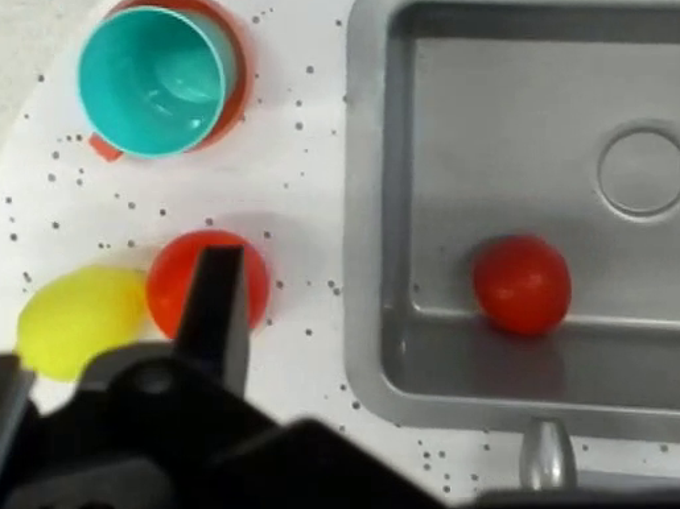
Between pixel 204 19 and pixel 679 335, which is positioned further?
pixel 679 335

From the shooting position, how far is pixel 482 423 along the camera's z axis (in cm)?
39.1

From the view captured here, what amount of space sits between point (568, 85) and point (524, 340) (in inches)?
4.52

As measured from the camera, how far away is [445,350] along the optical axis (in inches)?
16.93

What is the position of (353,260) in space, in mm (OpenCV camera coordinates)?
(5, 2, 383)

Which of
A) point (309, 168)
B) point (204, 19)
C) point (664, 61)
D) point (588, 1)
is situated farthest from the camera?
point (664, 61)

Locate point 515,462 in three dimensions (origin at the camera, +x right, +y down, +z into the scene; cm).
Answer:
(7.1, 8.3, 39.7)

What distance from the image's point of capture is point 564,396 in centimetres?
39.3

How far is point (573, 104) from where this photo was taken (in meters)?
0.423

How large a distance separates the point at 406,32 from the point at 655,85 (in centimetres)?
11.5

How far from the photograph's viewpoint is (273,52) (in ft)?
1.200

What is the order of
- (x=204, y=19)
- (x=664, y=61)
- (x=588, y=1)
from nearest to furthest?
(x=204, y=19) < (x=588, y=1) < (x=664, y=61)

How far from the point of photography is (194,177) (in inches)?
15.16

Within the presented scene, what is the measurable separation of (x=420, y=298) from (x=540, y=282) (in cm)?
6.4

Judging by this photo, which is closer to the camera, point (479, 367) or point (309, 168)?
point (309, 168)

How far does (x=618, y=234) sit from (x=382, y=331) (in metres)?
0.123

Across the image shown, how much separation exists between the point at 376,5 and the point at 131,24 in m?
0.095

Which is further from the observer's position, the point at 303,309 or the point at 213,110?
the point at 303,309

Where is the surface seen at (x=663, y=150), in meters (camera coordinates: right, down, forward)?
(0.143, -0.046, 0.424)

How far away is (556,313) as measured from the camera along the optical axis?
1.395ft

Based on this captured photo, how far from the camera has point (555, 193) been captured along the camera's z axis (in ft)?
1.428

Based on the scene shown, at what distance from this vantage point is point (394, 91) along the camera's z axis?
0.384m

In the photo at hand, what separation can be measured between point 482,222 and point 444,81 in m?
0.068
